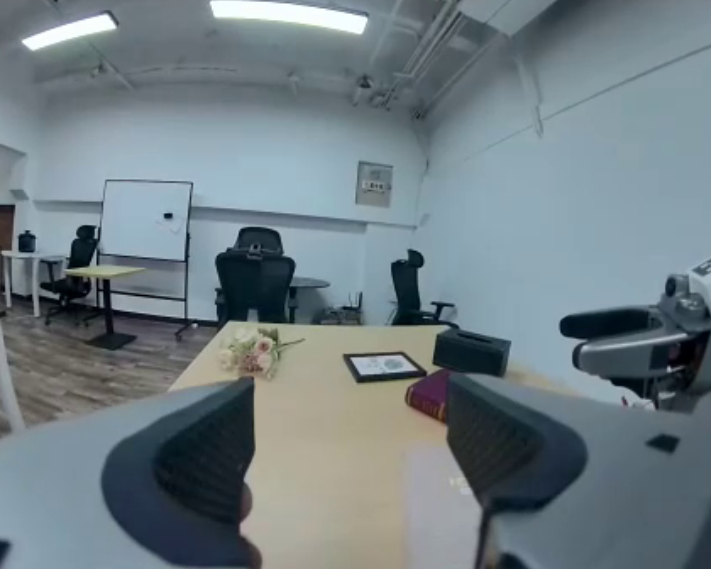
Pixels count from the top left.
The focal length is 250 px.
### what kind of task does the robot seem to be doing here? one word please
manipulation

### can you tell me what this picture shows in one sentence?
a gripper's view over a light wooden table with flowers, a framed picture, a dark red book and a black box on it, in a white-walled room with office chairs and a whiteboard.

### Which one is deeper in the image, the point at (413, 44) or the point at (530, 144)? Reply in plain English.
Looks like the point at (413, 44).

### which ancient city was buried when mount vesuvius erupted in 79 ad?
pompeii

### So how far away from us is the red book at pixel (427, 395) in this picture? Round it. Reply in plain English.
The red book at pixel (427, 395) sits about 0.5 meters away.

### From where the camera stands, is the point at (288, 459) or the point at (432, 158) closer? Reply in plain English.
The point at (288, 459) is closest.

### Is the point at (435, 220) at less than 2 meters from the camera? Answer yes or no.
No

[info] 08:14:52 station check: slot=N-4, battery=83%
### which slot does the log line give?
slot N-4

